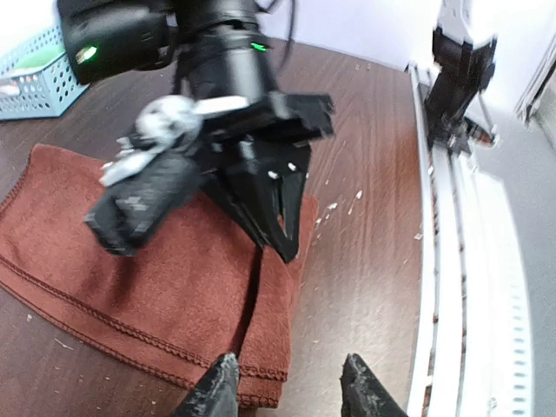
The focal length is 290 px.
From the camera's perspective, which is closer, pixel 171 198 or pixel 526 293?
pixel 171 198

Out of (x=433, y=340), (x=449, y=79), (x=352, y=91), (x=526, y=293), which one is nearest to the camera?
(x=433, y=340)

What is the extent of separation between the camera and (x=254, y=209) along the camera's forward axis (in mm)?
169

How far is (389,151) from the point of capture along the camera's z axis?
0.32m

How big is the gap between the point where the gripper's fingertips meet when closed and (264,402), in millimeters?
77

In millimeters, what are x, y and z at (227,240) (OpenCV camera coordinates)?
(-45, 18, 223)

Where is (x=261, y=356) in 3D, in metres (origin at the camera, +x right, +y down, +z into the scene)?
(-0.014, 0.081, 0.156)

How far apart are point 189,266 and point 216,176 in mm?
79

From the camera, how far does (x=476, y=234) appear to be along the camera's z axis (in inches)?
10.21

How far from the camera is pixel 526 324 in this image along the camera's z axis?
7.81 inches

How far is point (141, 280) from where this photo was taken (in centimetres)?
19.7

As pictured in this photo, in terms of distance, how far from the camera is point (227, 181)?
173 mm

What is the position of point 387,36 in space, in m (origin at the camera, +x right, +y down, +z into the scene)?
(0.209, -0.370, 0.499)

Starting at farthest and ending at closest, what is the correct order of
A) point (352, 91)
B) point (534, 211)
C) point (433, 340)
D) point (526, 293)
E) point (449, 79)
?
point (352, 91) → point (449, 79) → point (534, 211) → point (526, 293) → point (433, 340)

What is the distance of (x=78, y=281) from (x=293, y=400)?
0.18 metres

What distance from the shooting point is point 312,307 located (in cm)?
20.2

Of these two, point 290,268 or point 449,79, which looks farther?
point 449,79

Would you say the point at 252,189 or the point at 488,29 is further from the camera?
the point at 488,29

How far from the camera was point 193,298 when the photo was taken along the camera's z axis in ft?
0.64

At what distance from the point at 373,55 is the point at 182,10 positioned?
509mm

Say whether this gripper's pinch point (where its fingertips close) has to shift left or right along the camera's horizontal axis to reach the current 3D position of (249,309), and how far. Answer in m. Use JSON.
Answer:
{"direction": "left", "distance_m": 0.026}

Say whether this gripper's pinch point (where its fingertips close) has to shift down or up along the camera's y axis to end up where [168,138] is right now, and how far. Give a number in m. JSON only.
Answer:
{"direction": "up", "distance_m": 0.085}

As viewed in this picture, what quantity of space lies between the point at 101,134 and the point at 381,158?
1.087 feet

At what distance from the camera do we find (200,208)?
0.765ft

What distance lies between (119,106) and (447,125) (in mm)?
454

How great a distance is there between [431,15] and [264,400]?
65.4 cm

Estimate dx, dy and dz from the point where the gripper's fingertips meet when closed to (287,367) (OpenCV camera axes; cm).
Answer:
(0.0, 3.5, 6.4)
